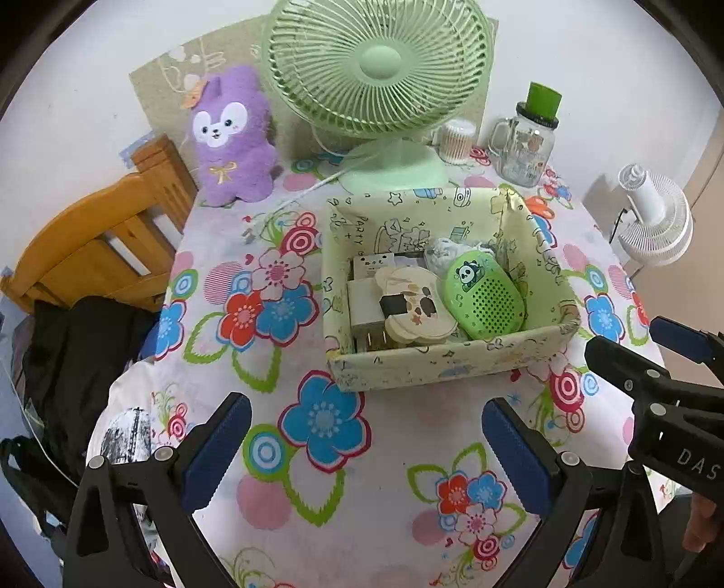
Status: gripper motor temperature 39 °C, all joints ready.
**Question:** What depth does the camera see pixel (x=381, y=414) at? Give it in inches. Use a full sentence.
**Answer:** The camera sees pixel (x=381, y=414) at a depth of 9.5 in.

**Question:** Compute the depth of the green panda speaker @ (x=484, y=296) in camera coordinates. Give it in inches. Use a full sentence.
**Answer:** The camera sees the green panda speaker @ (x=484, y=296) at a depth of 9.1 in.

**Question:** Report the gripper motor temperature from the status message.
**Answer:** 39 °C

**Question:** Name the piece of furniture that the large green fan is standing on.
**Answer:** A table

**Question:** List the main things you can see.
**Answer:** Two fans, a purple plush toy, a glass jar with a handle, a patterned box, a table with a floral cover, a wooden chair, dark clothing, robot grippers

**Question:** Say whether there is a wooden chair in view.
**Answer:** Yes, there is a wooden chair in view.

